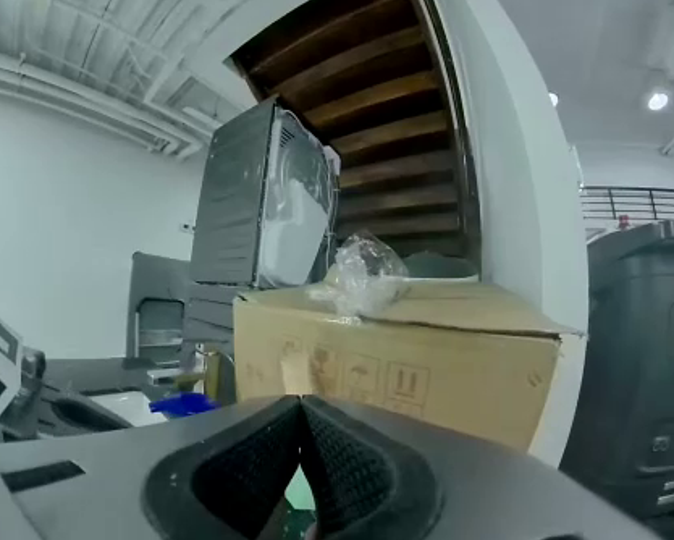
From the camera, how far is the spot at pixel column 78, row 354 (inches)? 53.5
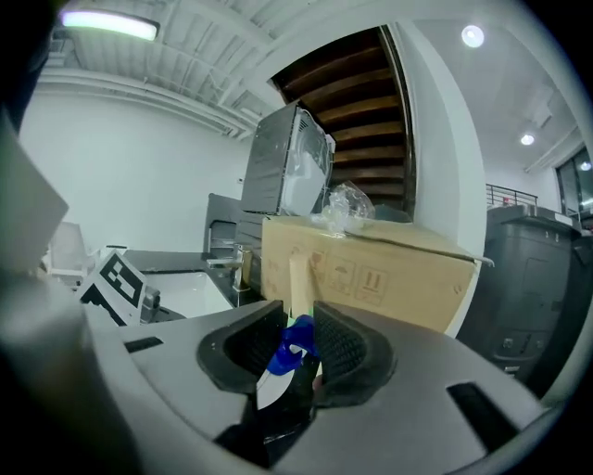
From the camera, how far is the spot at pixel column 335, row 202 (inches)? 17.5
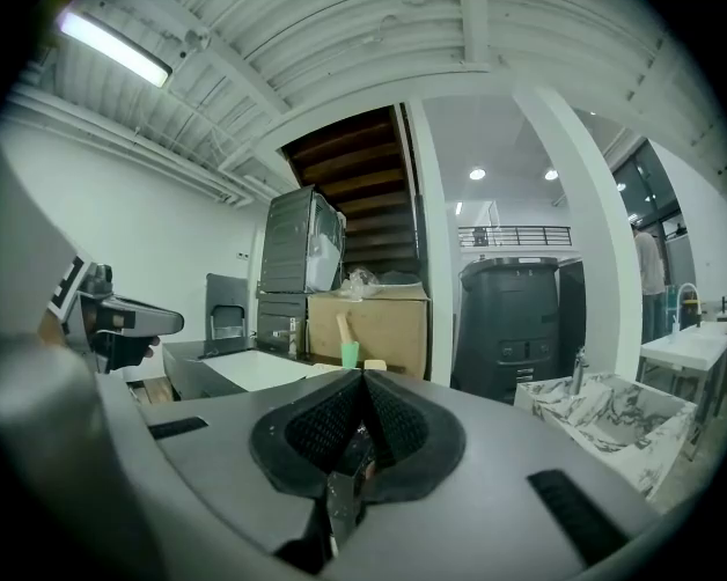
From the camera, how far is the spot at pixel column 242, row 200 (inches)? 89.3
